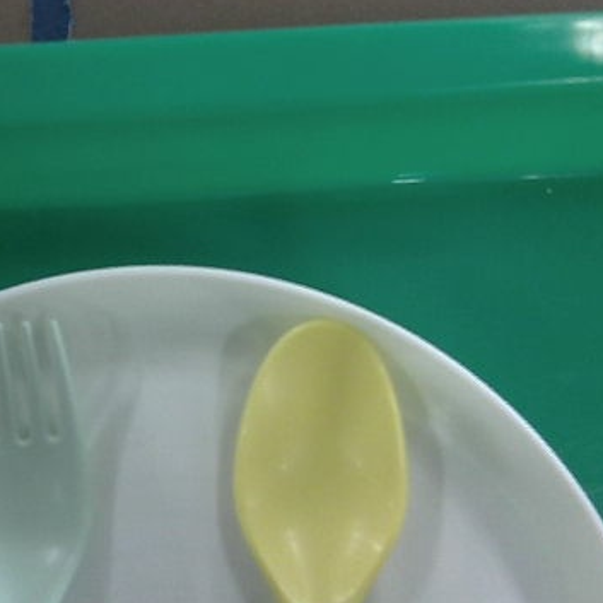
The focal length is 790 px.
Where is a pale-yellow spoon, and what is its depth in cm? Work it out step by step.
Location: (321, 479)
Edges: (233, 497), (407, 497)
Size in pixels = 407 − 233 = 174 px
Physical size ≈ 3.4 cm
Depth = focal length × physical size / size in pixels = 790 × 3.4 / 174 = 15.4 cm
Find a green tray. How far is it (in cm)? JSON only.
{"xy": [205, 130], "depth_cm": 15.3}
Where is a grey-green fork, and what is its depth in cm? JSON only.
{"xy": [21, 525], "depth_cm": 15.7}
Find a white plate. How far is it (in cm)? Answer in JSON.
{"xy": [156, 542], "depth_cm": 16.2}
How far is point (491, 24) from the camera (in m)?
0.146
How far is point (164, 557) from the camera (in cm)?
16.2
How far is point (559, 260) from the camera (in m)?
0.175
